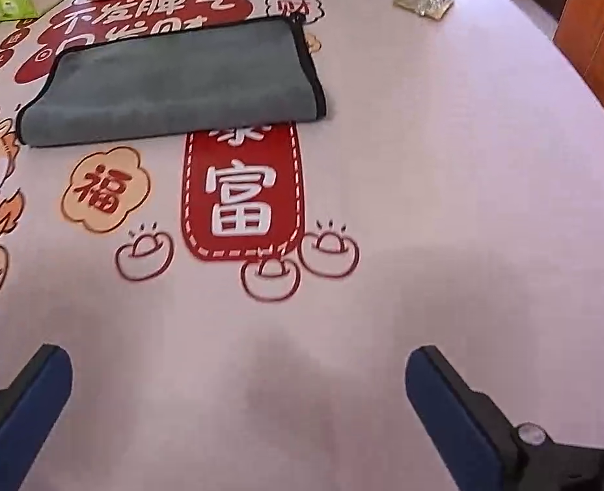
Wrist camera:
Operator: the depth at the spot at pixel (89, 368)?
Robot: 22.7 cm
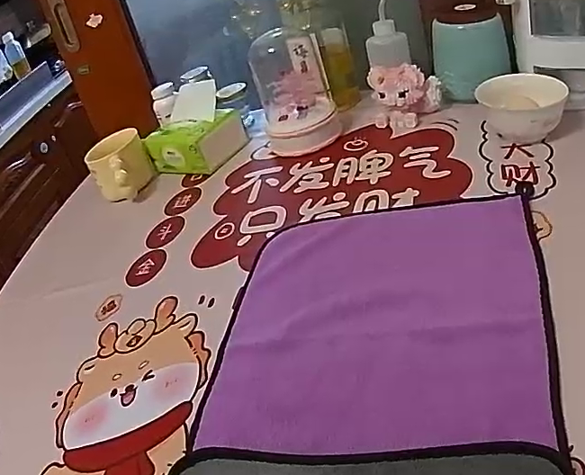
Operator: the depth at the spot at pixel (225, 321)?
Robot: 53.9 cm
